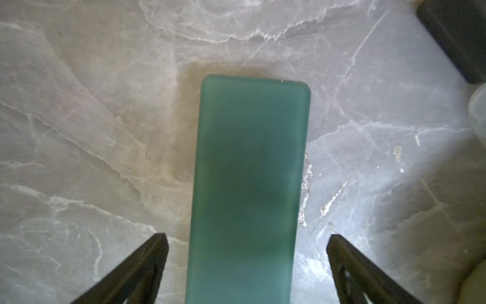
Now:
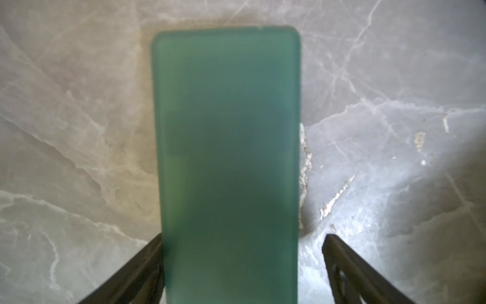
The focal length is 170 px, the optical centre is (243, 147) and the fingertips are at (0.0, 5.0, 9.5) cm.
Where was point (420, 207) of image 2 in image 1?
[401, 207]
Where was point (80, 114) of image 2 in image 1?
[126, 134]
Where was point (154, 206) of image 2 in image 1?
[184, 208]
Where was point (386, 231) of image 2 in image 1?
[375, 227]
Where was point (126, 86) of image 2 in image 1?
[164, 112]
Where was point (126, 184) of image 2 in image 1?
[161, 190]
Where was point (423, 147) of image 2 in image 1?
[401, 158]
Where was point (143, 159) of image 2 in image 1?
[175, 170]
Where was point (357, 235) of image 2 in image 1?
[351, 231]
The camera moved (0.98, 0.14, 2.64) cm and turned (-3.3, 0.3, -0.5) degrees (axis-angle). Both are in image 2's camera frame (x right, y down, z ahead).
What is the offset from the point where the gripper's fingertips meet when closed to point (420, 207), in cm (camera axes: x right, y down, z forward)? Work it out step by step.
Same point in image 1: (401, 207)
Lens distortion: small
With the camera's turn undone = (401, 207) rotated by (3.3, -0.3, 0.5) degrees = (396, 197)
Parallax in x = 396 − 420 = -24 px
Pixels from centre = 396 − 243 = 153 px
Depth = (focal length × move right − pixels from centre × move ahead) / parallax = (170 × 0.98 − 153 × 2.64) / (-24) = (166.6 − 403.92) / (-24) = -237.32 / (-24) = 9.9 cm
Right of the camera ≈ 10.3 cm
Down from the camera ≈ 3.3 cm
From the fingertips = (right, down, depth) − fingertips = (10.3, 3.3, 9.9) − (0.0, 5.0, 9.5) = (10.3, -1.7, 0.4) cm
If I closed now, would that point be between the fingertips? no
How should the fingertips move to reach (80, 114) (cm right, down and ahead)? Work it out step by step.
Same point in image 1: (126, 134)
Lens distortion: small
With the camera's turn undone = (126, 134) rotated by (3.3, -0.3, 0.5) degrees = (124, 123)
Parallax in x = 124 − 80 = 44 px
Pixels from centre = 124 − 243 = -119 px
Depth = (focal length × move right − pixels from centre × move ahead) / parallax = (170 × 0.98 − (-119) × 2.64) / 44 = (166.6 − (-314.16)) / 44 = 480.76 / 44 = 10.9 cm
Right of the camera ≈ -10.6 cm
Down from the camera ≈ -2.0 cm
From the fingertips = (right, down, depth) − fingertips = (-10.6, -2.0, 10.9) − (0.0, 5.0, 9.5) = (-10.6, -7.0, 1.4) cm
If I closed now, would that point be between the fingertips? no
